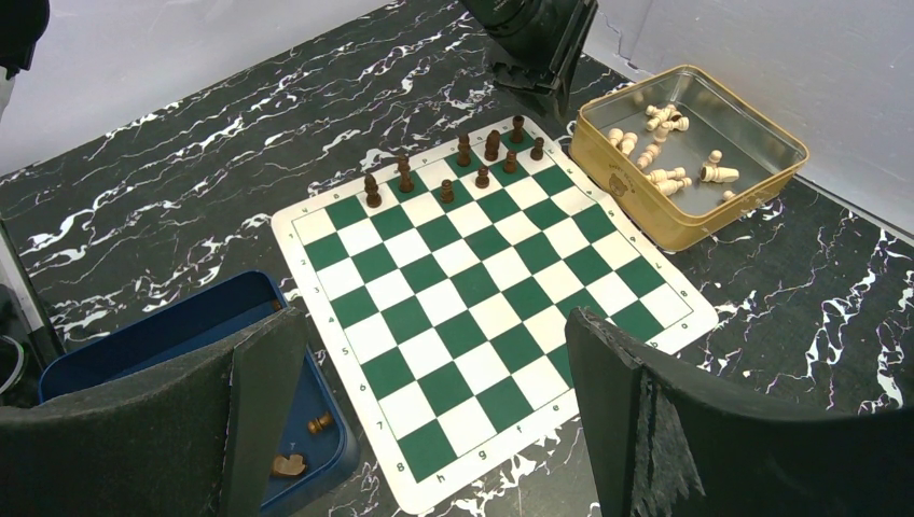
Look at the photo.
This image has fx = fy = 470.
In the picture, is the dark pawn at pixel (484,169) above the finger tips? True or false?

True.

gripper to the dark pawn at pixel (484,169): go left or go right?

Right for the dark pawn at pixel (484,169).

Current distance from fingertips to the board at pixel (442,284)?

I'd put it at 30.7 centimeters.

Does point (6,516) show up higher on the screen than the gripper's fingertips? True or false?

False.

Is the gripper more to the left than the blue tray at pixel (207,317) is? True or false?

False

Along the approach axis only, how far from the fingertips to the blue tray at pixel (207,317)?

About 15.0 centimeters along the axis.

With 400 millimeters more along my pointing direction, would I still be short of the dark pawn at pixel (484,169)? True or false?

False

